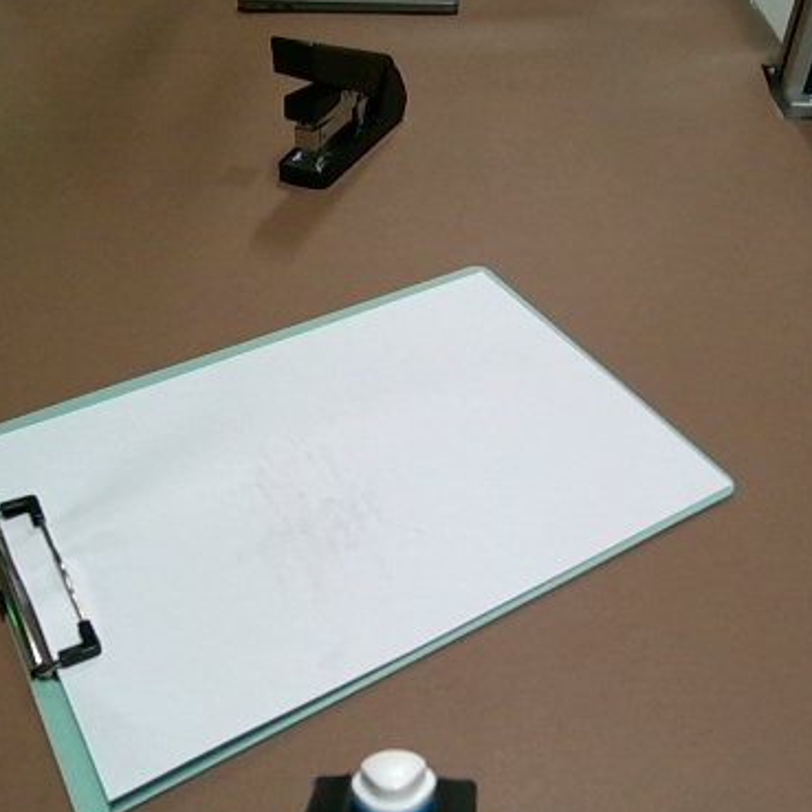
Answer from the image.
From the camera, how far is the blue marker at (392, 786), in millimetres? I'd say 149 millimetres.
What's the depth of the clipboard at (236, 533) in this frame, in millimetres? The camera is 371 millimetres from the clipboard at (236, 533).
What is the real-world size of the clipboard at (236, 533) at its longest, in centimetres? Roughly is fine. My estimate is 31 centimetres.
